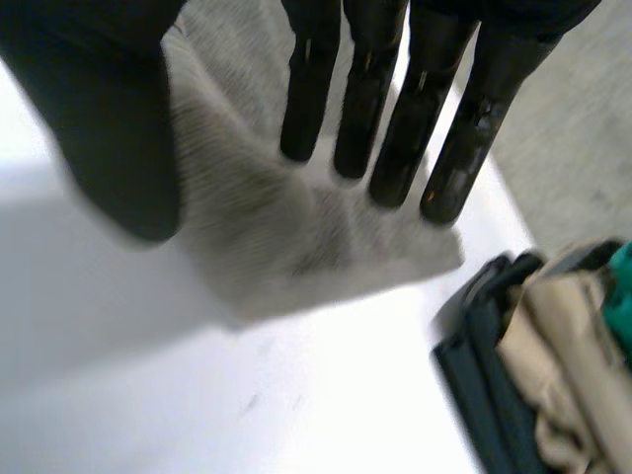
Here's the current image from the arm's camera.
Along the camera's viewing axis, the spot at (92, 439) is 12.0 cm out.
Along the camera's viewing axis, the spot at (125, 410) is 12.9 cm out.
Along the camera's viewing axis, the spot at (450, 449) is 24.5 cm out.
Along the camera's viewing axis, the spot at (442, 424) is 24.9 cm out.
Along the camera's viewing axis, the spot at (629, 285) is 22.1 cm out.
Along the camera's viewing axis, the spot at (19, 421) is 11.1 cm out.
